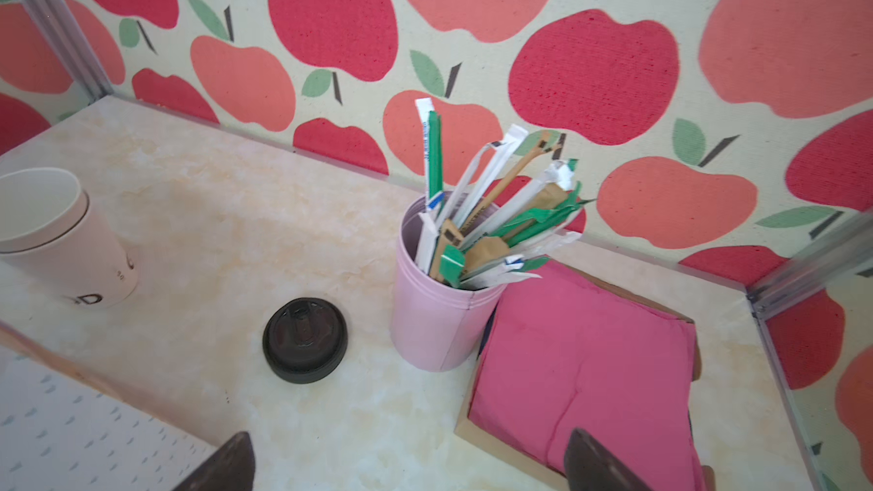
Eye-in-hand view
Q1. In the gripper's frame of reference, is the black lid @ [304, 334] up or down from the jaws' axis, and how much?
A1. 13.2 cm down

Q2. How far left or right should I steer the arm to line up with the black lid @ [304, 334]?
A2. 11.2 cm left

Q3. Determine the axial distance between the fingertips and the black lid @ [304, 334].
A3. 22.0 cm

